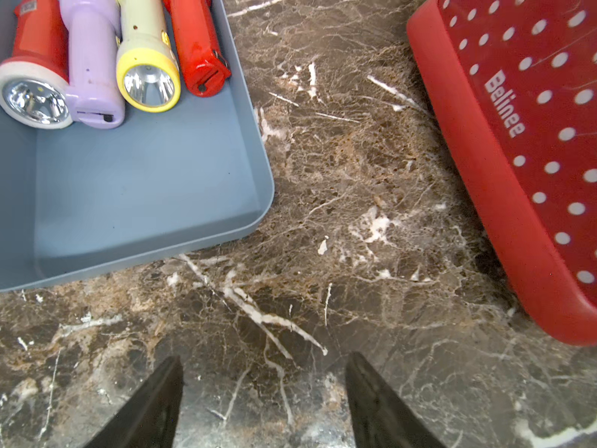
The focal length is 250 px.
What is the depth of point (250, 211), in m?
0.20
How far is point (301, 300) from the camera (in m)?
0.18
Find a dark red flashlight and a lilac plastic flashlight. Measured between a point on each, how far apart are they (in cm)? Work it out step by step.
Dark red flashlight: at (205, 66), depth ≈ 20.0 cm
Lilac plastic flashlight: at (95, 101), depth ≈ 18.3 cm
Difference in the image plane ≈ 8.3 cm
Depth difference = 20.0 − 18.3 = 1.7 cm
Distance = √(difference in the image plane² + depth difference²) = √(8.3² + 1.7²) = 8.5 cm
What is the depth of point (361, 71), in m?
0.25
